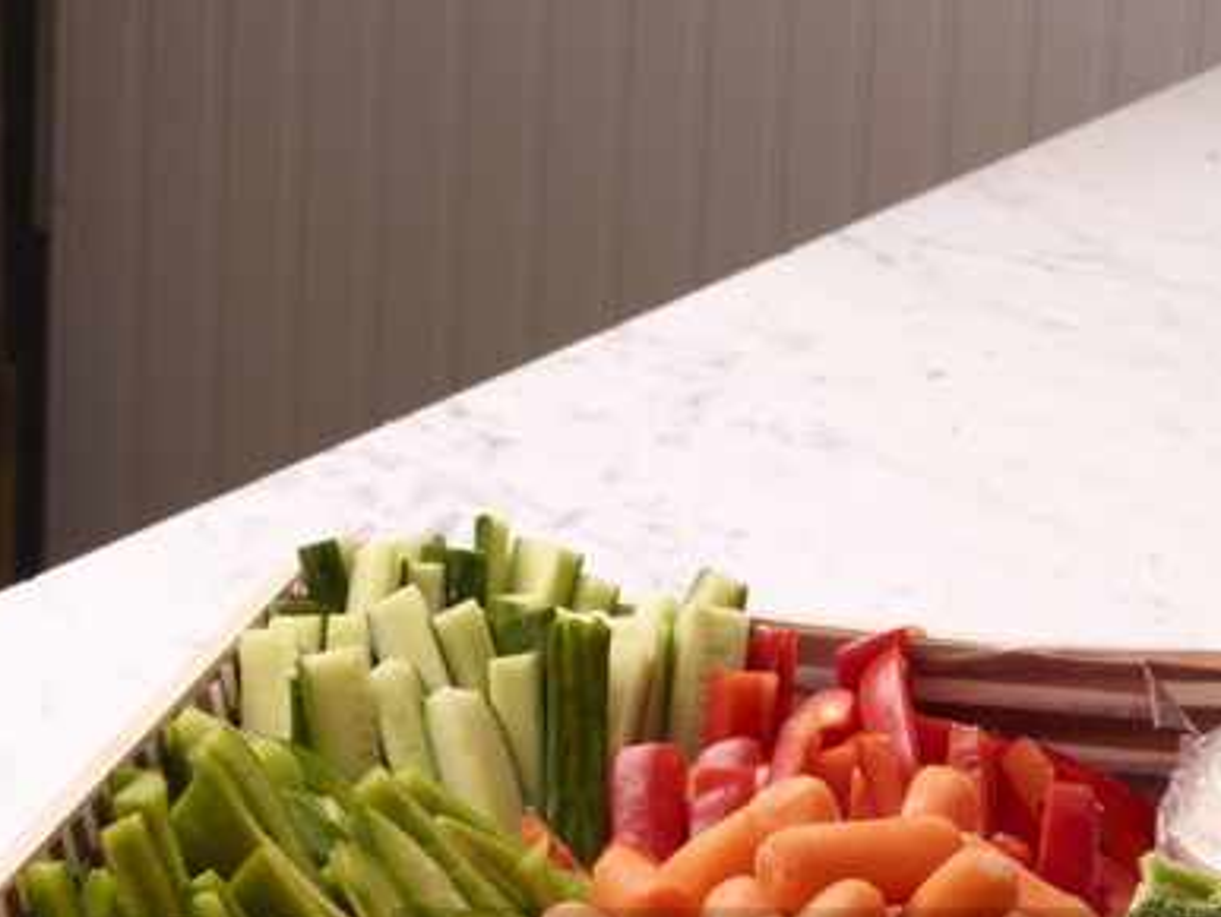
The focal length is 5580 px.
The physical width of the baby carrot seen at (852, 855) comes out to 17 mm.
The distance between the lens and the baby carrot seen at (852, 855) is 1096 mm.
